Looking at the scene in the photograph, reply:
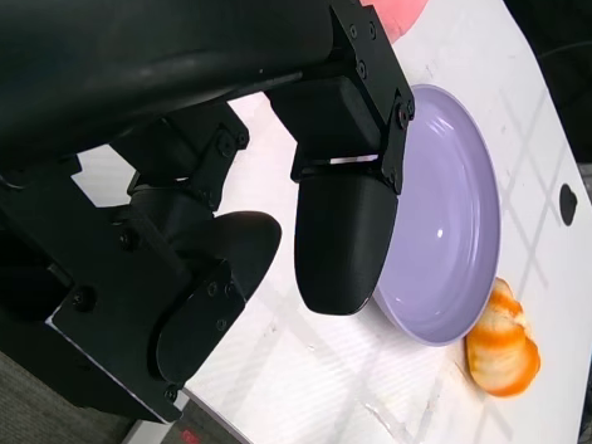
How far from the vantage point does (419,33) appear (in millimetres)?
416

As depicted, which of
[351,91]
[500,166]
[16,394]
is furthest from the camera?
[16,394]

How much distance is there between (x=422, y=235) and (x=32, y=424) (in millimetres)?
793

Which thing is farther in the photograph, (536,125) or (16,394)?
(16,394)

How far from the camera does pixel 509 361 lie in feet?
1.375

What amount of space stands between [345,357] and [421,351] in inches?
3.67

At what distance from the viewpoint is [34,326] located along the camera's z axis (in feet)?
0.247

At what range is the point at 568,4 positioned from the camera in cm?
75.2

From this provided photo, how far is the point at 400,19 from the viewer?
254 millimetres

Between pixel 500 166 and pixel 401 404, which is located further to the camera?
pixel 500 166

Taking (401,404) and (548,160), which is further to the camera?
(548,160)

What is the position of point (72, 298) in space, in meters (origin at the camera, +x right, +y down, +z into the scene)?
(-0.033, 0.011, 0.079)

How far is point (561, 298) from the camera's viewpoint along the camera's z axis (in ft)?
2.043

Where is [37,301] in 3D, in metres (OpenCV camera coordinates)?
(-0.038, 0.011, 0.077)

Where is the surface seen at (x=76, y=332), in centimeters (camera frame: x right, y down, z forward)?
(-3.2, 1.6, 7.8)

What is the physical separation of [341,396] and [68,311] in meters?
0.285

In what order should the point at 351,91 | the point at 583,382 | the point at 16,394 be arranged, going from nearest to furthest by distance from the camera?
the point at 351,91
the point at 583,382
the point at 16,394

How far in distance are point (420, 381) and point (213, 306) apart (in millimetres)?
331

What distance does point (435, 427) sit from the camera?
0.412 meters

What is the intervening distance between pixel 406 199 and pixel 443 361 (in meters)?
0.146

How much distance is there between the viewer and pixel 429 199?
412 mm

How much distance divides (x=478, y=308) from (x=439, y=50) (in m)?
0.233

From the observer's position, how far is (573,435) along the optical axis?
25.11 inches
